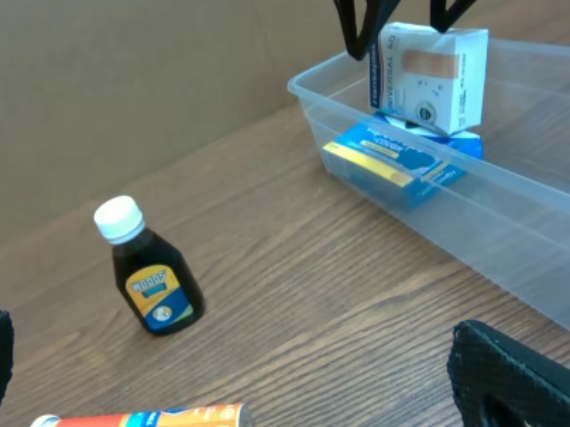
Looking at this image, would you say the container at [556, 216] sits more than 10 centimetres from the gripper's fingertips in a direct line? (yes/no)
Yes.
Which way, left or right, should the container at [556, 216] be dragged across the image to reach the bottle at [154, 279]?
left
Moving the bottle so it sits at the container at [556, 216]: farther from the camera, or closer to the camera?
closer
